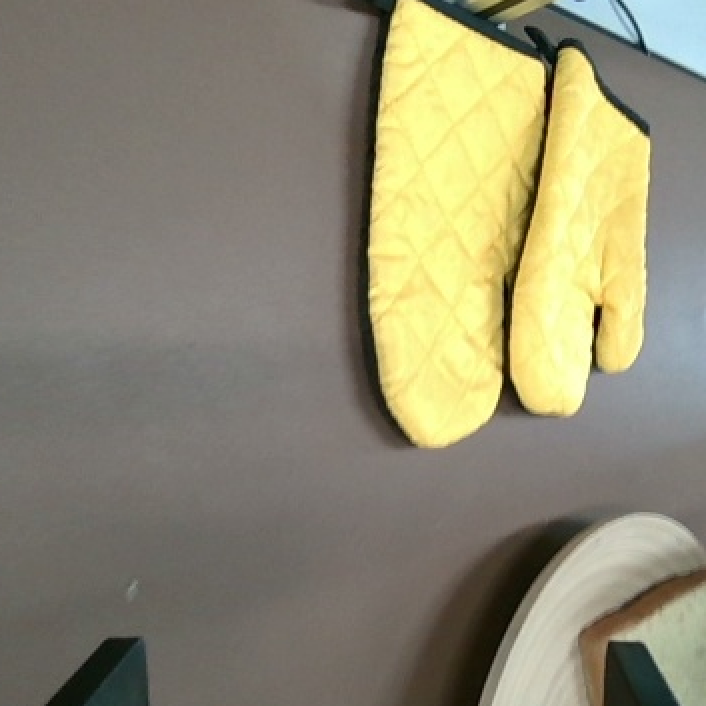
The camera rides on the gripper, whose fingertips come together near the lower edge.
the bread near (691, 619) ahead of fingertips along the gripper's axis ... 34.9cm
the bread left or right of hand ... Right
